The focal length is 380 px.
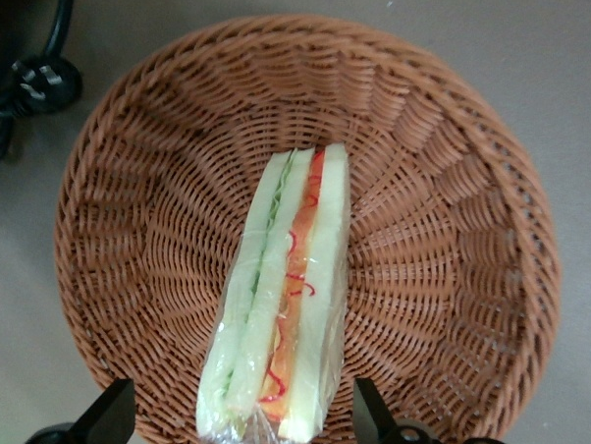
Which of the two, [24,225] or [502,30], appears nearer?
[502,30]

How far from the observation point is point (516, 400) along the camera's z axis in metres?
0.20

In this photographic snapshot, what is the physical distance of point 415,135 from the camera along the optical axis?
0.21m

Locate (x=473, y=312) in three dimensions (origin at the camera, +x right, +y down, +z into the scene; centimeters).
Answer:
(10.6, 5.4, 22.5)

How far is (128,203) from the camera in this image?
24.7 centimetres

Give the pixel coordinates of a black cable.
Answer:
(20,83)

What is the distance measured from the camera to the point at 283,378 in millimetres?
151

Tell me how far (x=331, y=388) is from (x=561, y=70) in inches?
8.37

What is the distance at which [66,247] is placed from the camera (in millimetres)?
226

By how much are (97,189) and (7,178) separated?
5.43 inches

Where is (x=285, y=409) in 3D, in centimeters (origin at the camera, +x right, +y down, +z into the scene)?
(-0.4, 7.3, 14.6)

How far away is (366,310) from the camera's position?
0.823 ft

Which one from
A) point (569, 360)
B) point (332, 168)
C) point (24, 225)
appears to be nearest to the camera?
point (332, 168)

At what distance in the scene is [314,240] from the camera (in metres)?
0.18

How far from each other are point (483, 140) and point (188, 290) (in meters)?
0.20

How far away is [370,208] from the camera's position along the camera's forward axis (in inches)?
9.29

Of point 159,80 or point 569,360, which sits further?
point 569,360

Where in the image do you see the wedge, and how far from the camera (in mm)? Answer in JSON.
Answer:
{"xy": [242, 423], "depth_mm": 144}

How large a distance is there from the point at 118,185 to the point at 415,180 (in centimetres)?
18.3
